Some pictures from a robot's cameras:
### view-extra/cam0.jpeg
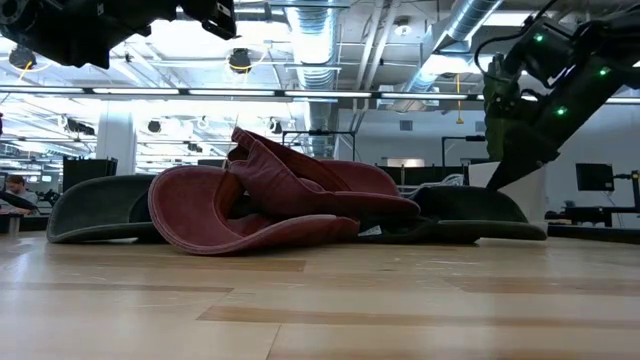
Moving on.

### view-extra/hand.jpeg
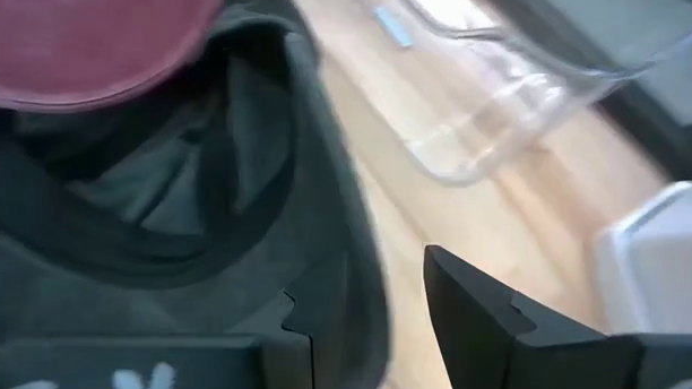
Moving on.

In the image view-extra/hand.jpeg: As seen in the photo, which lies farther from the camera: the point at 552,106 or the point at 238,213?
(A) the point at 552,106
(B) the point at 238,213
(A)
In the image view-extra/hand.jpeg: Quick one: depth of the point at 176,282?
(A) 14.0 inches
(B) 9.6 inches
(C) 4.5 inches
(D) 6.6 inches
(D)
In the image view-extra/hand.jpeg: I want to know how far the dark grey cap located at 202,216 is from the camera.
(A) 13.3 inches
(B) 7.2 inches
(B)
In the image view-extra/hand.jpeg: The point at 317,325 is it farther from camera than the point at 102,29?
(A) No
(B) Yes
(A)
